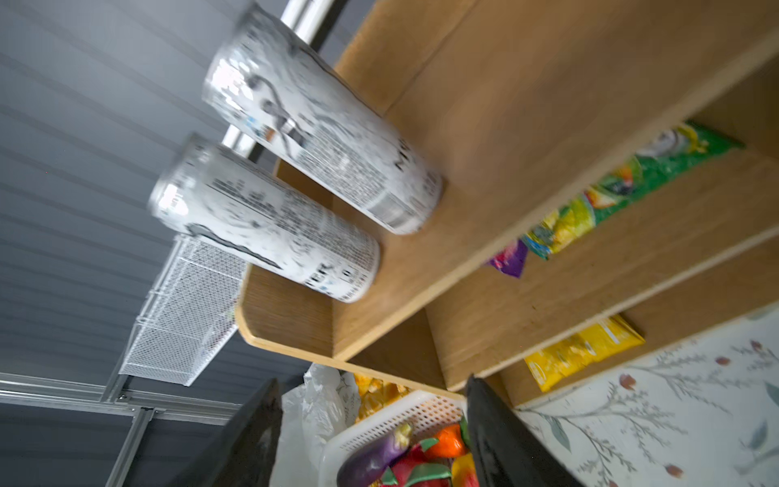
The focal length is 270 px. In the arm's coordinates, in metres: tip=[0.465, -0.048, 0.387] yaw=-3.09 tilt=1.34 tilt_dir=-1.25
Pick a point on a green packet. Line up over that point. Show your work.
Green packet: at (688, 144)
Where the gripper would land: (649, 468)
Error right in the image ≈ 0.161 m
Error up in the image ≈ 0.166 m
Image right, in the arm's axes = (cos(yaw), sin(yaw)) = (cos(-3.09), sin(-3.09)) = (-0.999, -0.052)
Image up, in the arm's axes = (-sin(yaw), cos(yaw)) = (0.052, -0.999)
Move = error right × image right + error up × image up = 0.161 × (-0.999, -0.052) + 0.166 × (0.052, -0.999) = (-0.152, -0.174) m
Goal = tip + move = (0.465, -0.048) + (-0.152, -0.174) = (0.313, -0.222) m
Distance to move = √((-0.152)² + (-0.174)²) = 0.231 m
Lined up before the move (within 0.02 m)? 0.231 ≥ 0.02, so no
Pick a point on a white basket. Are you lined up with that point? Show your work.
White basket: at (431, 411)
Where the gripper would land: (649, 468)
Error right in the image ≈ -0.217 m
Error up in the image ≈ 0.075 m
Image right, in the arm's axes = (cos(yaw), sin(yaw)) = (cos(-3.09), sin(-3.09)) = (-0.999, -0.052)
Image up, in the arm's axes = (-sin(yaw), cos(yaw)) = (0.052, -0.999)
Move = error right × image right + error up × image up = -0.217 × (-0.999, -0.052) + 0.075 × (0.052, -0.999) = (0.221, -0.064) m
Goal = tip + move = (0.465, -0.048) + (0.221, -0.064) = (0.686, -0.112) m
Distance to move = √(0.221² + (-0.064)²) = 0.230 m
Lined up (within 0.02 m)? 0.230 ≥ 0.02, so no
